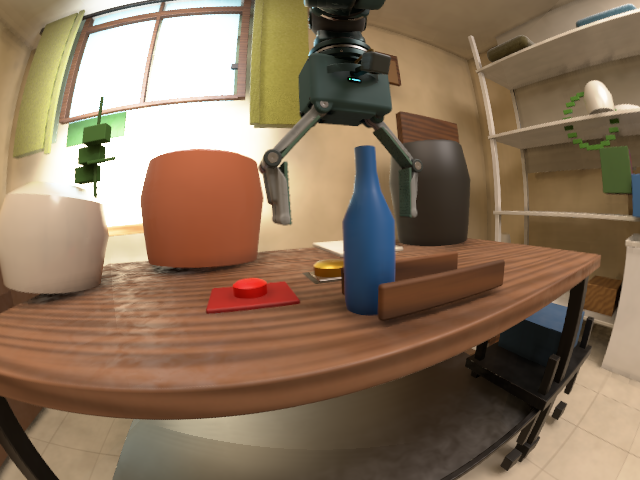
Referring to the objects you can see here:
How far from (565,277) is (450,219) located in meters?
0.454

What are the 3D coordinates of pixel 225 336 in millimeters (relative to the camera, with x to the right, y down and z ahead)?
(-99, 102, 257)

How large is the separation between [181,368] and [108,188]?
75.81 inches

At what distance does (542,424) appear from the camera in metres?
0.510

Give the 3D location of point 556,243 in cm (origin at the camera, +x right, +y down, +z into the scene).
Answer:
(212.6, 3.1, 173.6)

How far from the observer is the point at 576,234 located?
1.527 m

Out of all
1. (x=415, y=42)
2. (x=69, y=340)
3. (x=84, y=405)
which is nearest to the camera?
(x=84, y=405)

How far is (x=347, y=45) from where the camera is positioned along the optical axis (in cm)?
26.5

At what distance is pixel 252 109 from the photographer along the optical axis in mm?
1419

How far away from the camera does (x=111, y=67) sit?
1237 millimetres

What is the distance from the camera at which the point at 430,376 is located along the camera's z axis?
811 mm

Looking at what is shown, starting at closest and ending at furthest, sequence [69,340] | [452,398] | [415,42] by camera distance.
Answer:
[69,340]
[452,398]
[415,42]

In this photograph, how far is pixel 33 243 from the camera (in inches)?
10.65

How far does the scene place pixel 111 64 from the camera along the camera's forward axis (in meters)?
1.232

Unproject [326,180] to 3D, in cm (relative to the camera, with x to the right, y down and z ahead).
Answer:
(4.8, -44.1, 194.3)

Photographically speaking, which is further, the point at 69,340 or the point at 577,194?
the point at 577,194

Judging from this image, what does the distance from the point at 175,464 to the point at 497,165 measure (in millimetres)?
2452

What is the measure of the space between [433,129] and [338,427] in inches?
68.01

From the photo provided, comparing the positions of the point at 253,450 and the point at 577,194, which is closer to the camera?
the point at 253,450

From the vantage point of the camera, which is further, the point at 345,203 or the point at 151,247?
the point at 345,203

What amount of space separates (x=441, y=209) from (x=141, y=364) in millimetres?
817

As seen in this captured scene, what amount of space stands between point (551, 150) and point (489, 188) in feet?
3.032

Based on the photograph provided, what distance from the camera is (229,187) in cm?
58.1
